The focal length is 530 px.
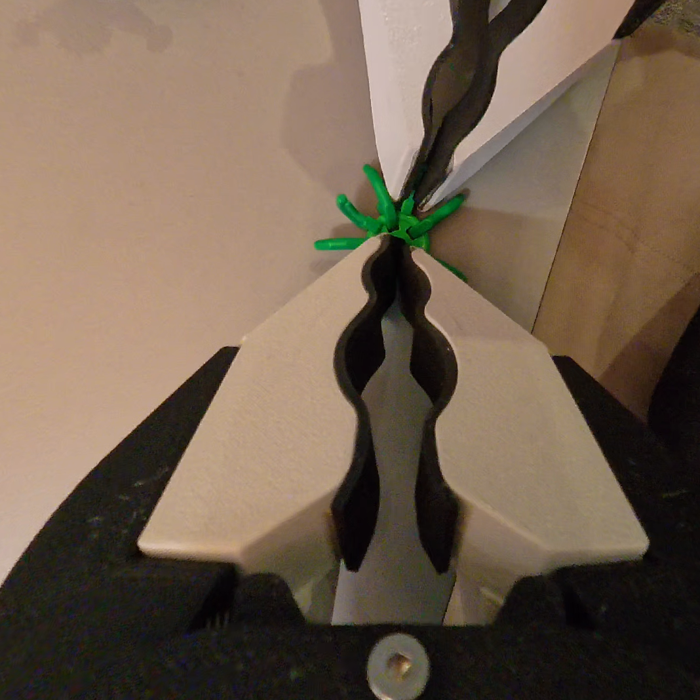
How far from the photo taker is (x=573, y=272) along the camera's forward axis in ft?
0.642

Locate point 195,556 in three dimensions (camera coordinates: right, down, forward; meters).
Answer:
(-0.018, 0.024, 0.069)

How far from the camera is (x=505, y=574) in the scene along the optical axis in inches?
2.76

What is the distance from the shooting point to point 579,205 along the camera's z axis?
19.3cm

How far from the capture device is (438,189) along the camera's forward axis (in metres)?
0.140

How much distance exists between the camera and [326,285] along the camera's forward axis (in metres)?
0.116

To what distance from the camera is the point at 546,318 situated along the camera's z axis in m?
0.196

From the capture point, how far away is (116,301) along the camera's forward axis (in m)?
0.152

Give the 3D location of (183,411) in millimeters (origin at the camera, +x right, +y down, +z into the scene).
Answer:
(-25, 9, 88)

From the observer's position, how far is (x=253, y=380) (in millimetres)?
93

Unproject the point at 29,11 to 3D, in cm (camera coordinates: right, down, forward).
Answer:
(-8.8, -9.5, 15.0)

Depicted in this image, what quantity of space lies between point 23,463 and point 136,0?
132 mm

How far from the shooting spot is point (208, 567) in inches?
2.65
